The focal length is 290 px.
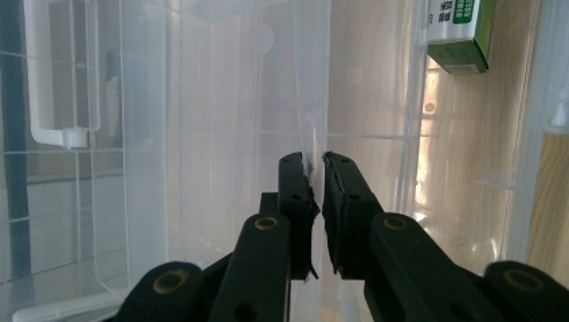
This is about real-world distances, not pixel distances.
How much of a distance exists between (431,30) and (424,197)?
0.482ft

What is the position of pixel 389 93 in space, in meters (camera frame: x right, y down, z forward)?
(0.094, -0.059, 0.256)

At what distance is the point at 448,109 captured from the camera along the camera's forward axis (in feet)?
0.76

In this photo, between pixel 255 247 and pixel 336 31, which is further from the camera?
pixel 336 31

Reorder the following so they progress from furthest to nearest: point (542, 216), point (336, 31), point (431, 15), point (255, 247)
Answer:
point (336, 31)
point (542, 216)
point (431, 15)
point (255, 247)

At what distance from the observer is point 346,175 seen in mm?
92

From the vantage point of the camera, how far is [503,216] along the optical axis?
0.21 m

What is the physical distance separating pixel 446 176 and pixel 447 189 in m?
0.01

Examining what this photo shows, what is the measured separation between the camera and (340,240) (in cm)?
8.0

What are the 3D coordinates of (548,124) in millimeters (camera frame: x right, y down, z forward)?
(115, -15, 125)

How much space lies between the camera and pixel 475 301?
5.0 centimetres

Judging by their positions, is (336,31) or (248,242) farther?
(336,31)

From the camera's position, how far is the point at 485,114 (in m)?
0.22

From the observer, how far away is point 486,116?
0.22 metres

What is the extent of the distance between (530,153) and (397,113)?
97mm

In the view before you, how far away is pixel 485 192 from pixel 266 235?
0.22 meters

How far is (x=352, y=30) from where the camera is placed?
27.5 centimetres

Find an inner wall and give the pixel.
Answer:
[312, 101]
